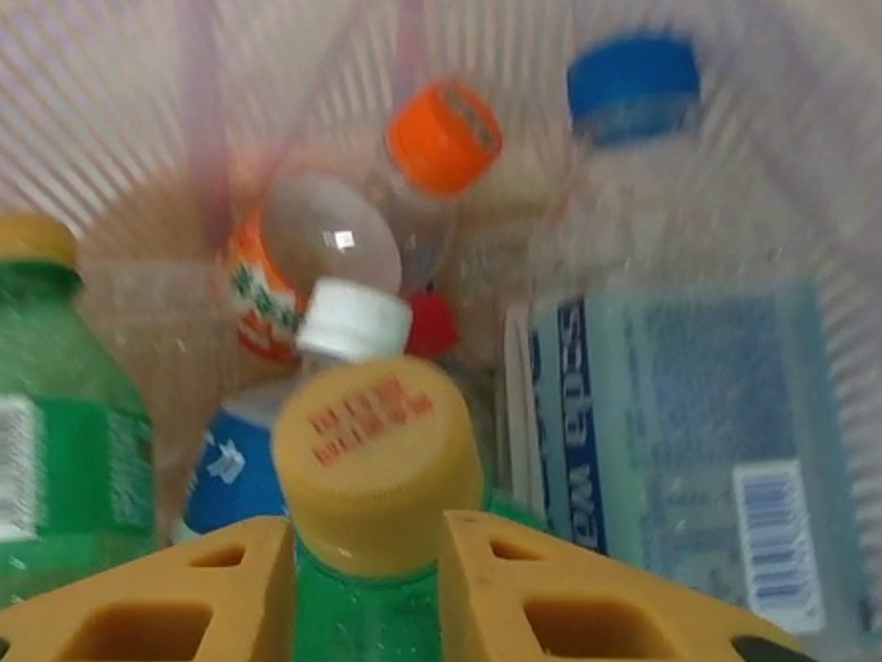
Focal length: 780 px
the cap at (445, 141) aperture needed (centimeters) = 3.3
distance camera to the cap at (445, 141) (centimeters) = 22.0
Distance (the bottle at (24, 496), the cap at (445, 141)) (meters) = 0.139
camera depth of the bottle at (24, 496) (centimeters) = 16.5
